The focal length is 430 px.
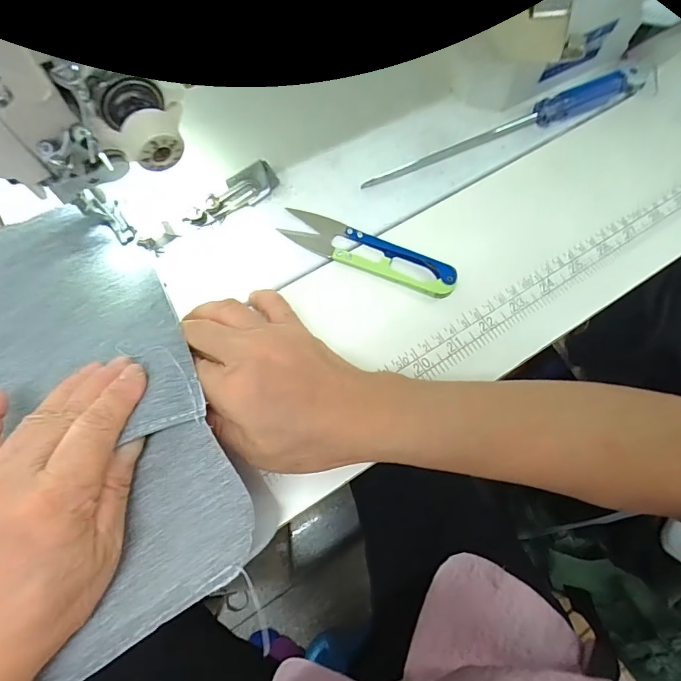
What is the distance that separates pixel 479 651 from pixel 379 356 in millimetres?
263

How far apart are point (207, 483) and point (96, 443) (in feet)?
0.163

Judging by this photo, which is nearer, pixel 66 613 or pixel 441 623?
pixel 66 613

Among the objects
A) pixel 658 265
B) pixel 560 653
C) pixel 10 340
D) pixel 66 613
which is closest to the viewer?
pixel 66 613

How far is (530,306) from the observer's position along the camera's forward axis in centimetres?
27.9

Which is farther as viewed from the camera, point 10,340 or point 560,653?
point 560,653

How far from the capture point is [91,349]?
243mm

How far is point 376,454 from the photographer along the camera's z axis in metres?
0.205

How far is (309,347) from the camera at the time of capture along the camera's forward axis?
9.09 inches

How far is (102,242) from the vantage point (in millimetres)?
269

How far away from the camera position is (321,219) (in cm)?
29.4

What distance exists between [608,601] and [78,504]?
2.923 ft

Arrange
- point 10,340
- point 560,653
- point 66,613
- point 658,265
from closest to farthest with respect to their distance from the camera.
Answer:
point 66,613 → point 10,340 → point 658,265 → point 560,653

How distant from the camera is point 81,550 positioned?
0.553 feet

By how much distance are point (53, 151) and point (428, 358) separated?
0.702 feet

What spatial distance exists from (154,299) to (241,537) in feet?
0.458

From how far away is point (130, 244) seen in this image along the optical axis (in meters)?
0.277

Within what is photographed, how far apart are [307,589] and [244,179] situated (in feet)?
2.748

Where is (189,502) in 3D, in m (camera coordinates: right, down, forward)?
(-0.070, 0.075, 0.201)

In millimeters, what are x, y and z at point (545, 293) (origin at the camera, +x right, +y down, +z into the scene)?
(134, -31, 283)

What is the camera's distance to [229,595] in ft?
2.740

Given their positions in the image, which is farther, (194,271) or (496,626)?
(496,626)

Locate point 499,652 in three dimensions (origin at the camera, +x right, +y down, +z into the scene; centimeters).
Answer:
(12.5, 24.6, 34.1)
